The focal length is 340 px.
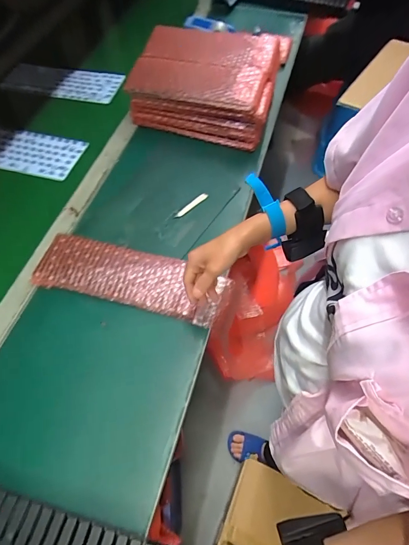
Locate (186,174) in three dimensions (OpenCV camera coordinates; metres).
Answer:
(-0.036, -0.201, 0.697)

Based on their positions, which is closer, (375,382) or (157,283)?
(375,382)

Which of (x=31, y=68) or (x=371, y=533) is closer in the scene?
(x=371, y=533)

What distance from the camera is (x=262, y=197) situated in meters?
0.441

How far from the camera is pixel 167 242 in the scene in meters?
0.629

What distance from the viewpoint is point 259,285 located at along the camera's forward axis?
4.482 ft

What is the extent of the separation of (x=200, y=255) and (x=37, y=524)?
14.10 inches

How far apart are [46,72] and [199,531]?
54.66 inches

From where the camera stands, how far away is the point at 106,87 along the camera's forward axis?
89.3 centimetres

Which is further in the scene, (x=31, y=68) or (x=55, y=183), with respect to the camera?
(x=31, y=68)

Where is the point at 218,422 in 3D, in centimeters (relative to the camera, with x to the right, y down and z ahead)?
(4.7, 50.1, 114.0)

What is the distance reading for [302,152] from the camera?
191.7 cm

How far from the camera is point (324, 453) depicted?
37.5 cm

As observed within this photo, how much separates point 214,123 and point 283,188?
1317 mm

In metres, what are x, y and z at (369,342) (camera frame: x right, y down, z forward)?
(0.110, 0.047, 0.228)

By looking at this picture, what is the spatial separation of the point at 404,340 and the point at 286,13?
113.4 centimetres

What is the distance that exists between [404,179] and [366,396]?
149 millimetres

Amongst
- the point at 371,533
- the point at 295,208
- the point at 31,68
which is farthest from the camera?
the point at 31,68

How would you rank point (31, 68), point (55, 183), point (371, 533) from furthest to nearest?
point (31, 68)
point (55, 183)
point (371, 533)

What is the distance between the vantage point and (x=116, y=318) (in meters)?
0.634

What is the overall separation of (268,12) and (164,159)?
0.631m

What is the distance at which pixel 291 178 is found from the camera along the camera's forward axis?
77.64 inches

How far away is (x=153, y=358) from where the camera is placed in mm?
664
